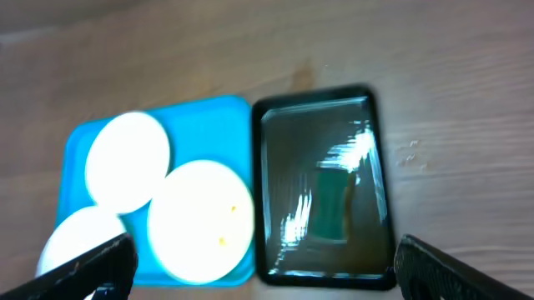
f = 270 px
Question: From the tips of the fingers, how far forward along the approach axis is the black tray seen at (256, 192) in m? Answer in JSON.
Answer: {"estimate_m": 0.288}

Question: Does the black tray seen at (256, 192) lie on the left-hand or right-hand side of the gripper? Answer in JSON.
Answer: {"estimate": "left"}

